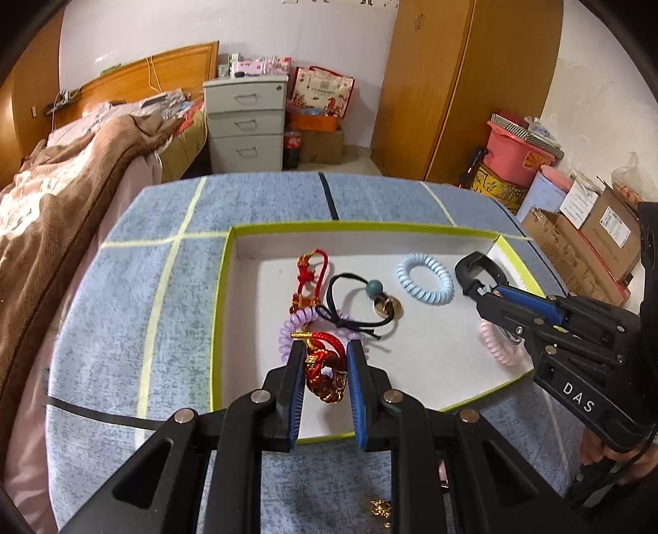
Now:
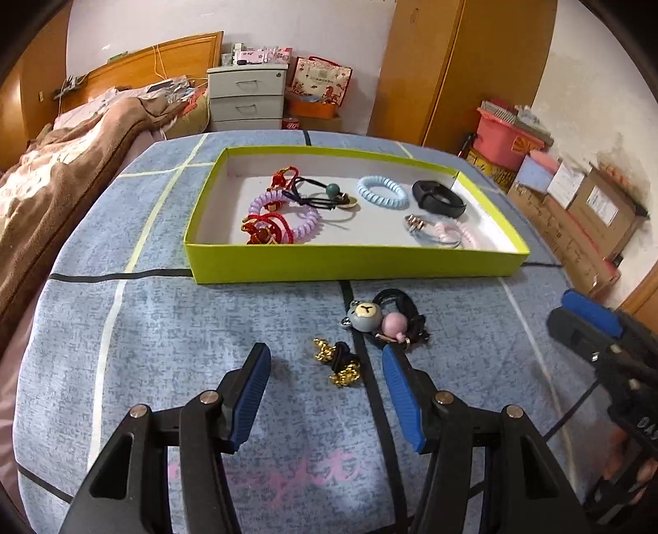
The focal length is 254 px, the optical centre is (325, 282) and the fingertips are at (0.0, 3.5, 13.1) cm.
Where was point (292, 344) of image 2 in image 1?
[349, 505]
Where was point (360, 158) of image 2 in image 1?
[396, 231]
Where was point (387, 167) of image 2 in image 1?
[426, 238]
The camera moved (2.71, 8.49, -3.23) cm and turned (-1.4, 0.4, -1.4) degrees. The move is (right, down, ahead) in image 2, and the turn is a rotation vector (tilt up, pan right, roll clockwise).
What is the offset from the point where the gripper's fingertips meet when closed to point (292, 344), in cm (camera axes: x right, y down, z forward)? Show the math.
Same point in image 1: (349, 505)
Lens distortion: too large to triangulate
Estimated depth ~ 13.3 cm
Right of the camera = (x - centre x) * depth / focal length = (292 - 325) * 13.3 / 254 = -1.7 cm
Down from the camera = (y - centre y) * depth / focal length = (344 - 282) * 13.3 / 254 = 3.2 cm
Offset = (right, down, depth) - fingertips = (-1.7, 3.2, 13.3) - (0.0, 3.5, 13.1) = (-1.7, -0.3, 0.2) cm
Between the fingers? yes
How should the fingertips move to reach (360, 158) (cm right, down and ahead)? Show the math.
Same point in image 1: (396, 231)
Lens distortion: too large to triangulate
Estimated depth ~ 24.5 cm
Right of the camera ~ 3.8 cm
Down from the camera ~ -13.3 cm
Offset = (right, down, depth) - fingertips = (3.8, -13.3, 24.5) - (0.0, 3.5, 13.1) = (3.8, -16.8, 11.4) cm
Between the fingers? no
